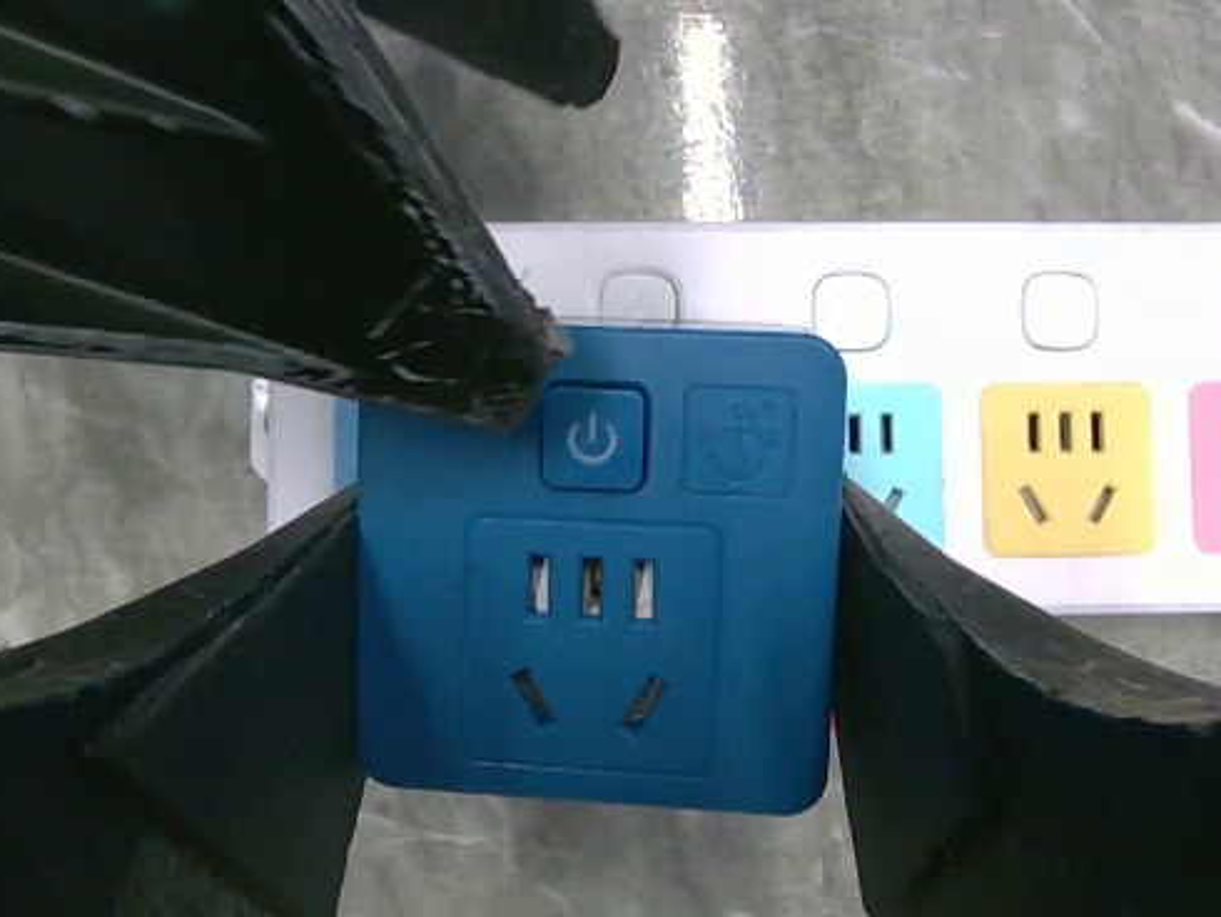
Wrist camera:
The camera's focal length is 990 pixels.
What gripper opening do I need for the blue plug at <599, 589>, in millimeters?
I'd put it at 57 millimeters.
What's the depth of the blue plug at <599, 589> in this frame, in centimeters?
Maybe 11.8 centimeters.
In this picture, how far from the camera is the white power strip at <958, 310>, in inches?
7.6 inches or so.
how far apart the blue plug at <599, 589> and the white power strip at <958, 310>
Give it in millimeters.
108 millimeters or so.
